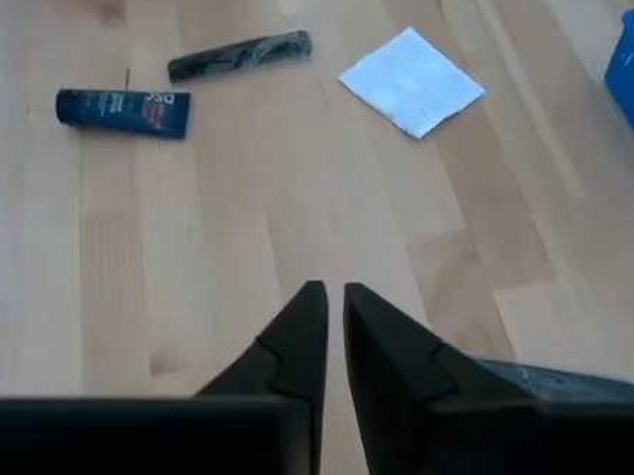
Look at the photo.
The dark navy tube at (128, 111) width? Measure in metres. Roughly is fine.
0.03 m
